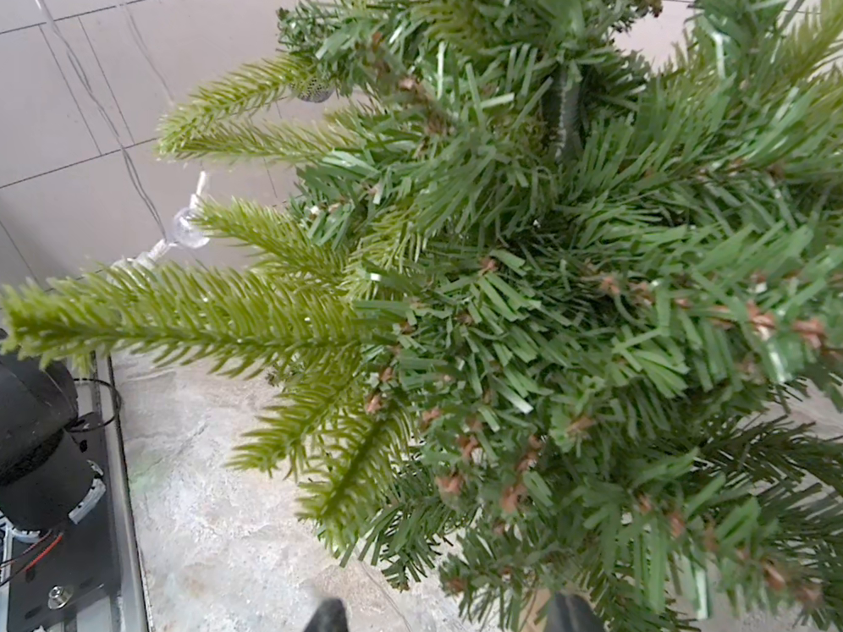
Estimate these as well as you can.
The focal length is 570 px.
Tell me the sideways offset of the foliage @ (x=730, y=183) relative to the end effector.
76 mm right
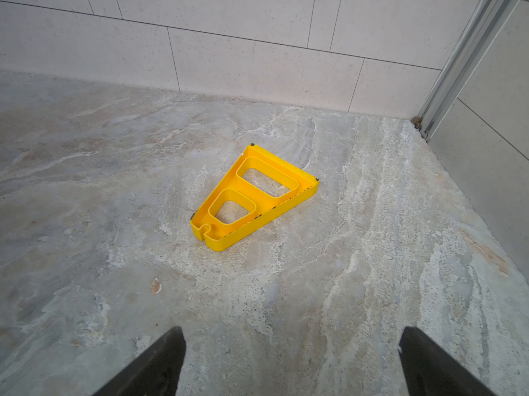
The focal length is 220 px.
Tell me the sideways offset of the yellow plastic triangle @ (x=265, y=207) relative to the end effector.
30 mm left
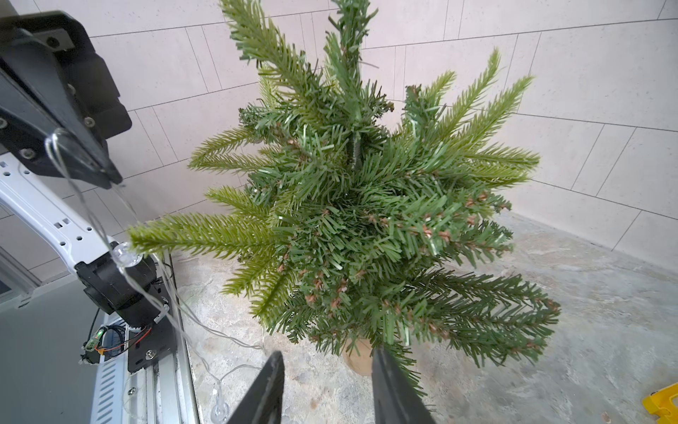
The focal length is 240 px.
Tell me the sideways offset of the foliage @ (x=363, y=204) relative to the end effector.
23 mm right
